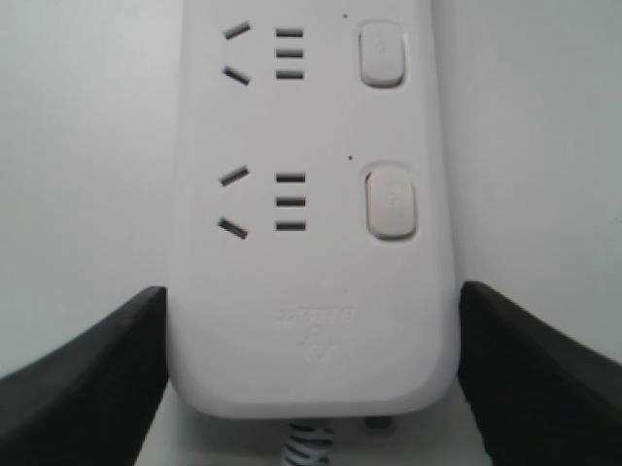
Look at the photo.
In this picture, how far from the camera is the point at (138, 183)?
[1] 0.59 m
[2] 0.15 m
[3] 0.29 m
2
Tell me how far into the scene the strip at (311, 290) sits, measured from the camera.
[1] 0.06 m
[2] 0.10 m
2
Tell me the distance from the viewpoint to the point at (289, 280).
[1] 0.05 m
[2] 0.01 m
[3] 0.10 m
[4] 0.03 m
3
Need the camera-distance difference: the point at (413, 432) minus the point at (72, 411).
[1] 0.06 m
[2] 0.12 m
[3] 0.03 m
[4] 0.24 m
1
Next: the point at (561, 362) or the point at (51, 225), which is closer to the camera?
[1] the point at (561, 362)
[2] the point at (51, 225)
1
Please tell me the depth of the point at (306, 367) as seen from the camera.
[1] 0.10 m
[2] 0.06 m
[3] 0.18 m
1
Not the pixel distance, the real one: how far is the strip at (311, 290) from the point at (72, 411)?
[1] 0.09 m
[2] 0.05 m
2
